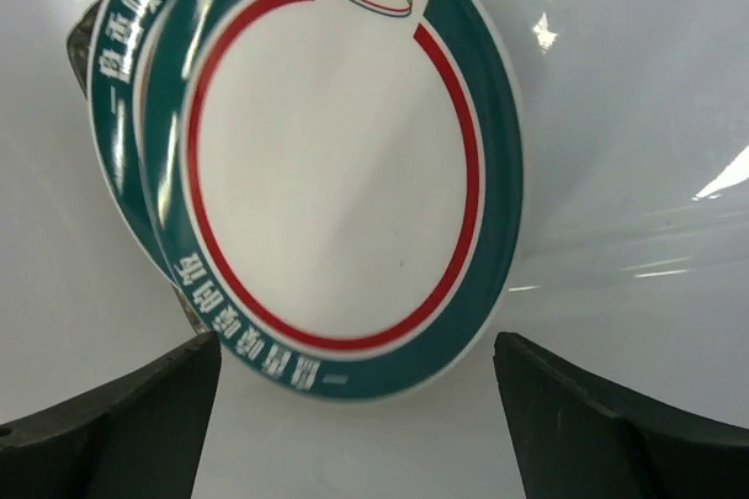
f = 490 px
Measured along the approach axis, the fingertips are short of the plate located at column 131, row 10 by 154 mm.
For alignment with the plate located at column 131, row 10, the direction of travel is left.
